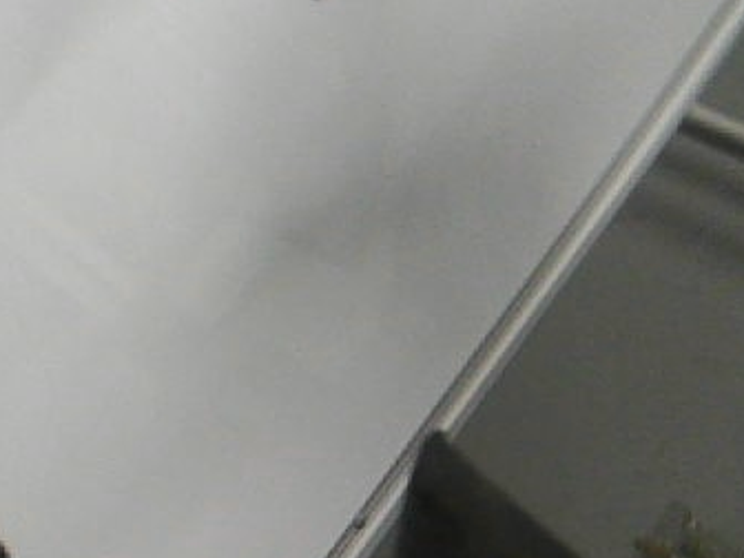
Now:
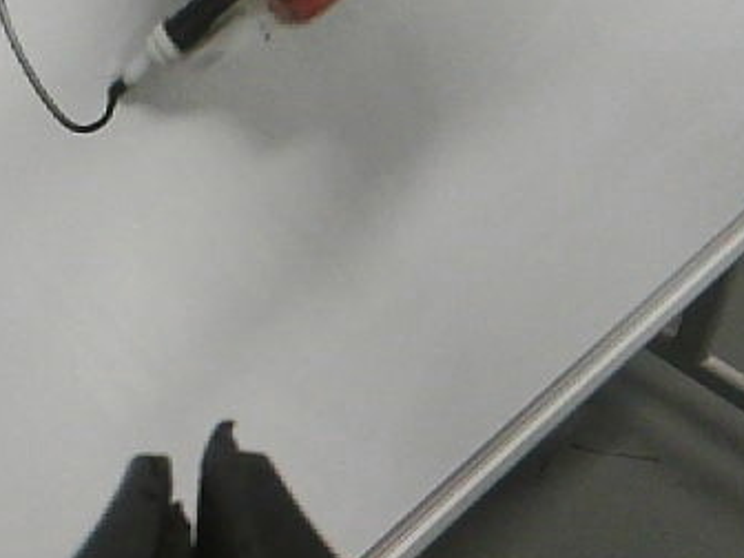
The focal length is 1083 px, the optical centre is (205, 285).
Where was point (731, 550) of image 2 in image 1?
[729, 295]
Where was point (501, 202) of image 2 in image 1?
[470, 81]
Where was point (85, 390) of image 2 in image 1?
[64, 398]
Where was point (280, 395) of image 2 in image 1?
[269, 344]
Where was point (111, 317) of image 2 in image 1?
[76, 316]
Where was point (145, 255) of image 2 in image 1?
[97, 242]
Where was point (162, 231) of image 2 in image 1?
[111, 211]
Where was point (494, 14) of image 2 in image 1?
out of view
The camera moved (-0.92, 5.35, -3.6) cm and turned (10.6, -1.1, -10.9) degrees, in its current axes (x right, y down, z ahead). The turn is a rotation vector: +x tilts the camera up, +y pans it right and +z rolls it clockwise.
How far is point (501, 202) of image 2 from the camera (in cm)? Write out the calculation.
Same point in image 1: (470, 81)
Lens distortion: small
Without the rotation = (470, 81) rotated by (-10.6, 1.1, 10.9) degrees = (503, 337)
Parallax in y = 337 - 202 = 135 px
Pixels from centre = 337 - 285 = 52 px
Depth = (focal length * move down - pixels from centre * move ahead) / parallax = (1083 * 5.35 - 52 * (-3.6)) / 135 = (5794.05 - (-187.2)) / 135 = 5981.25 / 135 = 44.3 cm
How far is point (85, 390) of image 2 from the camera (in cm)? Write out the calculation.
Same point in image 1: (64, 398)
Lens distortion: small
Without the rotation = (64, 398) rotated by (-10.6, 1.1, 10.9) degrees = (42, 577)
Parallax in y = 577 - 390 = 187 px
Pixels from centre = 577 - 285 = 292 px
Depth = (focal length * move down - pixels from centre * move ahead) / parallax = (1083 * 5.35 - 292 * (-3.6)) / 187 = (5794.05 - (-1051.2)) / 187 = 6845.25 / 187 = 36.6 cm
